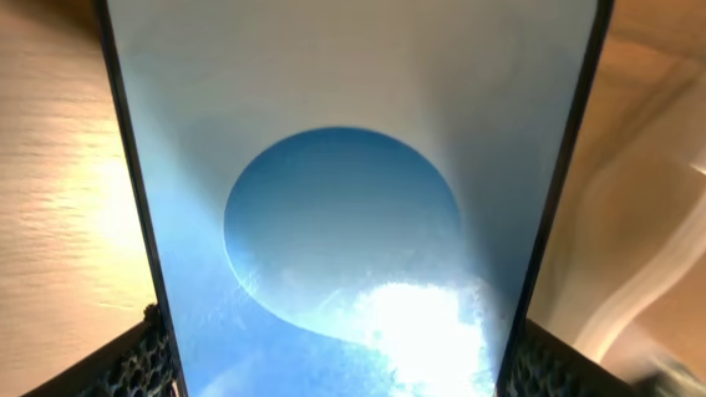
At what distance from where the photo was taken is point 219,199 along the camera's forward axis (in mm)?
71

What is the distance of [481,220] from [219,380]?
6.4 centimetres

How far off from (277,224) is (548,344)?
0.184ft

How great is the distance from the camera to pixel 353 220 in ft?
0.23

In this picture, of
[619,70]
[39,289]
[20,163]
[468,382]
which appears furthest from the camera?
[619,70]

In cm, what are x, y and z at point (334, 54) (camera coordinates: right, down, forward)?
(-0.3, -2.2, 6.2)

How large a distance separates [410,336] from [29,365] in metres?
0.16

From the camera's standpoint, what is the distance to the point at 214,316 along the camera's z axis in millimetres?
80

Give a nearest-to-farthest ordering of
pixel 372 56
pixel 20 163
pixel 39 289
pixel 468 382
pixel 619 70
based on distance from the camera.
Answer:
pixel 372 56 → pixel 468 382 → pixel 20 163 → pixel 39 289 → pixel 619 70

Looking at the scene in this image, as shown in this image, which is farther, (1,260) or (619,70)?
(619,70)

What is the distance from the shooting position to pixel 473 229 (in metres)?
0.07

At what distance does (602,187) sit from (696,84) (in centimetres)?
7.5

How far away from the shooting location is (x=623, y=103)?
0.22m

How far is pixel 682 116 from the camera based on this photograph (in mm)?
251

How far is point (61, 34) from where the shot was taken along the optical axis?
99 millimetres

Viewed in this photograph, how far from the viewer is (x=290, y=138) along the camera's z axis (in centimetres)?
6.7

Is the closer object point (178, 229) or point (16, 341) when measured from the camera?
point (178, 229)

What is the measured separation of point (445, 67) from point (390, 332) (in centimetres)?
5.1

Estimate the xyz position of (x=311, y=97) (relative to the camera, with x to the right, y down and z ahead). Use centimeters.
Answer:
(-0.7, -1.6, 6.4)

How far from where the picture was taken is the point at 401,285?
0.08 m

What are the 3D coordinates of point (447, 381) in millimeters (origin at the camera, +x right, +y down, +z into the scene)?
(20, 39, 86)

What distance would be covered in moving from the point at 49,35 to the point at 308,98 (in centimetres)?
8.2

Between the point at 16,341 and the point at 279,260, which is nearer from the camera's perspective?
the point at 279,260
